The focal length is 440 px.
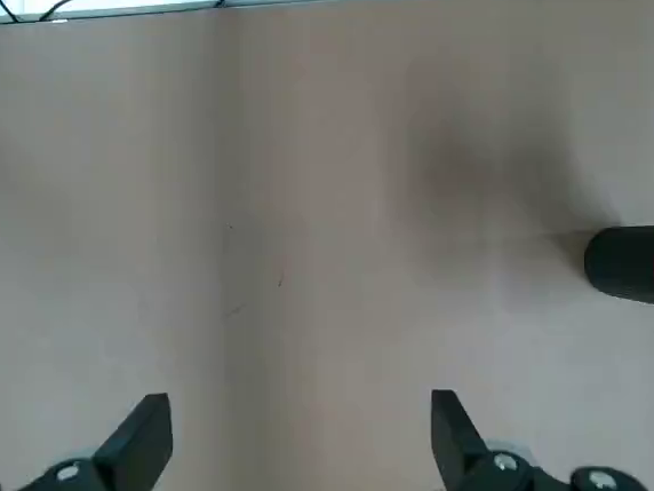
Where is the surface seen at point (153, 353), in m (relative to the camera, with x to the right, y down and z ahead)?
(-0.237, 0.147, 0.607)

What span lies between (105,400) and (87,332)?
96 millimetres

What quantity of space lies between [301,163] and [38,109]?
371 millimetres

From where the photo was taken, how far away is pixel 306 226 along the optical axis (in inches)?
23.78

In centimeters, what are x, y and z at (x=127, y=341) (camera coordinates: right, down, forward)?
(-27.3, 13.2, 60.7)

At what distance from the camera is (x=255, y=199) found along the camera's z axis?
23.79 inches

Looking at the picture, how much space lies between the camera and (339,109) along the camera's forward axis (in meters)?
0.60

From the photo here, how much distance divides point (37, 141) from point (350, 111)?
434mm

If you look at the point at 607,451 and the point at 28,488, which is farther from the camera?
the point at 607,451

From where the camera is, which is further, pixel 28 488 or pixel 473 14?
pixel 473 14

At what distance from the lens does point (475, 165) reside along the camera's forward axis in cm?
60.1

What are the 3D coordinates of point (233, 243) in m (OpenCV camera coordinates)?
(-0.127, -0.003, 0.605)

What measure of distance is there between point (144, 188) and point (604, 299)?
64.9 centimetres

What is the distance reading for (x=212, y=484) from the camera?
1.996 ft

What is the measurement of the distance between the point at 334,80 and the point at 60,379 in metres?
0.56

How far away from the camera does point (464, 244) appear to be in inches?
23.73

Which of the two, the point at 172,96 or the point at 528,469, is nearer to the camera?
the point at 528,469

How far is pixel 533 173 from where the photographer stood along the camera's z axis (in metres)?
0.60

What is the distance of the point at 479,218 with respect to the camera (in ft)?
1.98

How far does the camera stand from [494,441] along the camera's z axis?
23.84 inches

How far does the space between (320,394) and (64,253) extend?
1.316 feet
